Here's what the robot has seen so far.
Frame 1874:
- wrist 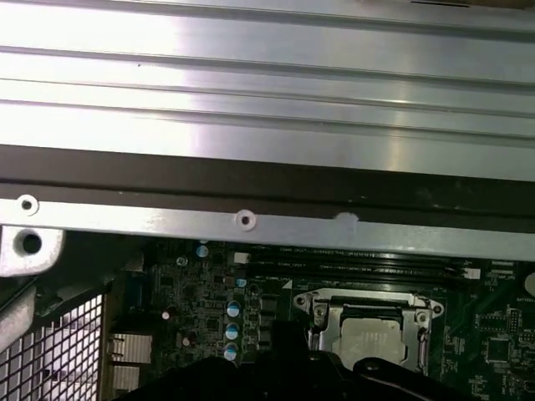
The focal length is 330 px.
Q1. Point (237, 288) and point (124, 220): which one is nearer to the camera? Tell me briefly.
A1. Depth-wise, of point (237, 288) and point (124, 220), the nearer is point (124, 220).

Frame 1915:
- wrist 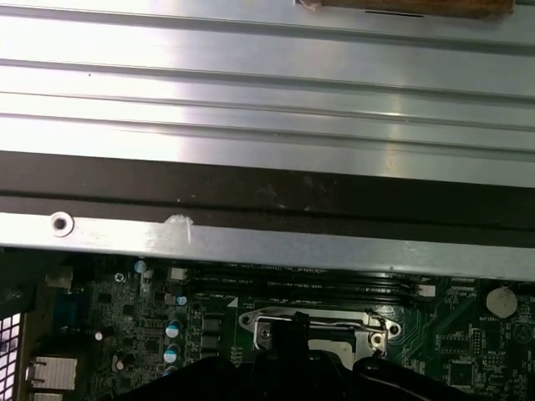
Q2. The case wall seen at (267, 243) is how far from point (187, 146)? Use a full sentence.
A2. Measured in 3D, the distance from point (187, 146) to the case wall seen at (267, 243) is 193 millimetres.

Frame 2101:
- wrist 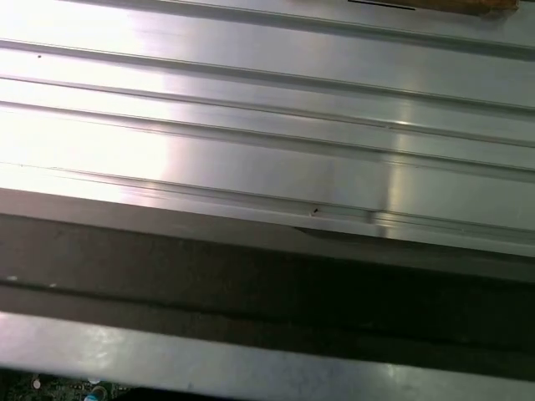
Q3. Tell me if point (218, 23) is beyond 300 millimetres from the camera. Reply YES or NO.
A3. NO

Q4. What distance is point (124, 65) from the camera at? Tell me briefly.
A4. Point (124, 65) is at a depth of 215 millimetres.

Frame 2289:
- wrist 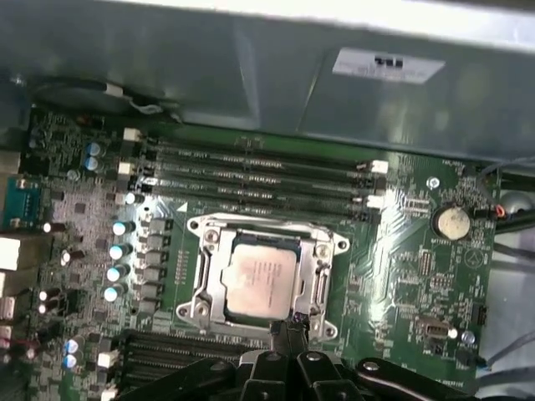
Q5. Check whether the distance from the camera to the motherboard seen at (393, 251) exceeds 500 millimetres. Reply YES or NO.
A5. NO

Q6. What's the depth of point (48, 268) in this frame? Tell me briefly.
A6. Point (48, 268) sits 213 millimetres from the camera.

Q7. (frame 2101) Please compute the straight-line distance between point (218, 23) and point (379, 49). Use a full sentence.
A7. Measured in 3D, the distance from point (218, 23) to point (379, 49) is 106 millimetres.

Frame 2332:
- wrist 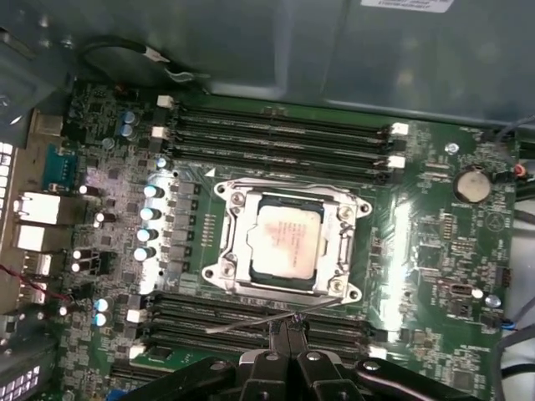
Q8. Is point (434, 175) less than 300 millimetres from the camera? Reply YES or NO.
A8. YES

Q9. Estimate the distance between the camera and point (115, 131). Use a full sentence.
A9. The estimated depth of point (115, 131) from the camera is 228 millimetres.

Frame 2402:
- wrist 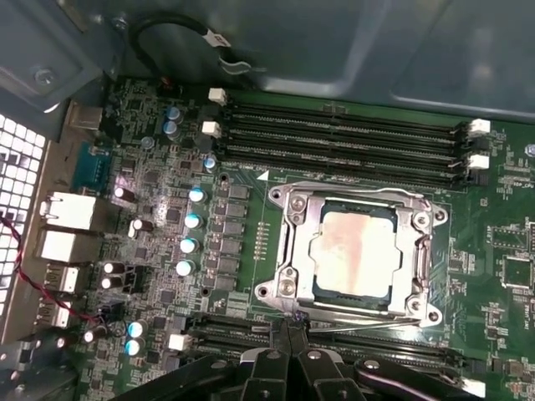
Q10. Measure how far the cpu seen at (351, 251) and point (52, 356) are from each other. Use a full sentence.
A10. Point (52, 356) lies at a distance from the cpu seen at (351, 251) of about 171 millimetres.

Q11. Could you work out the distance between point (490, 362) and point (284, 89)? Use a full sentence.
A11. The actual distance between point (490, 362) and point (284, 89) is close to 193 millimetres.

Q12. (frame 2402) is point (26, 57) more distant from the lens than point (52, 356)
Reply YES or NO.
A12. NO

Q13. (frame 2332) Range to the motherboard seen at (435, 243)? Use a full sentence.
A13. Measured from the camera, the motherboard seen at (435, 243) is 214 millimetres away.

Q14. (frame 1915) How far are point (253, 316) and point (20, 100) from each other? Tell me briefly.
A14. The 3D distance between point (253, 316) and point (20, 100) comes to 222 millimetres.

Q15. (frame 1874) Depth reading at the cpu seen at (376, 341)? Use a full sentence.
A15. Looking through the camera, the cpu seen at (376, 341) is about 219 millimetres away.

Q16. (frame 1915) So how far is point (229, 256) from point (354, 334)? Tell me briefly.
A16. The estimated distance from point (354, 334) to point (229, 256) is 169 millimetres.

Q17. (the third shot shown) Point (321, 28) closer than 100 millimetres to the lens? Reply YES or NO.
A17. NO

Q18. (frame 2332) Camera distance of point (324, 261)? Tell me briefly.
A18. By my estimate, point (324, 261) is 209 millimetres from the camera.

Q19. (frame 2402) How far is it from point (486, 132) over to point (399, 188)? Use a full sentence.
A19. The direct distance between point (486, 132) and point (399, 188) works out to 54 millimetres.

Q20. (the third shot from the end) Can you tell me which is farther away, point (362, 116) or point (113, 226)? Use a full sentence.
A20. Of point (362, 116) and point (113, 226), the one farther from the camera is point (113, 226).

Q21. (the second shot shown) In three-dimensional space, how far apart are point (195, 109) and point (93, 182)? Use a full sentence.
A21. The real-world distance between point (195, 109) and point (93, 182) is approximately 189 millimetres.

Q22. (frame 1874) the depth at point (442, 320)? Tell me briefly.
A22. Along the camera's viewing axis, point (442, 320) is 228 millimetres out.

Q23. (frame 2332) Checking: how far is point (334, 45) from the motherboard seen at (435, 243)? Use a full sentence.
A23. The motherboard seen at (435, 243) lies at a distance from point (334, 45) of about 140 millimetres.

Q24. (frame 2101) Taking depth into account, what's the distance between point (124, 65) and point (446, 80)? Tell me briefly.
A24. Between point (124, 65) and point (446, 80), the distance is 211 millimetres.

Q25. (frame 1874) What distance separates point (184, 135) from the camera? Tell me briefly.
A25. The distance between the lens and point (184, 135) is 245 millimetres.

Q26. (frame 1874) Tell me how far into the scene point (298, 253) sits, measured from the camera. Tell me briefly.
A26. From the lens, point (298, 253) is about 224 millimetres away.

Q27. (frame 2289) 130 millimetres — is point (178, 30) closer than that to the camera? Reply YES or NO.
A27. YES

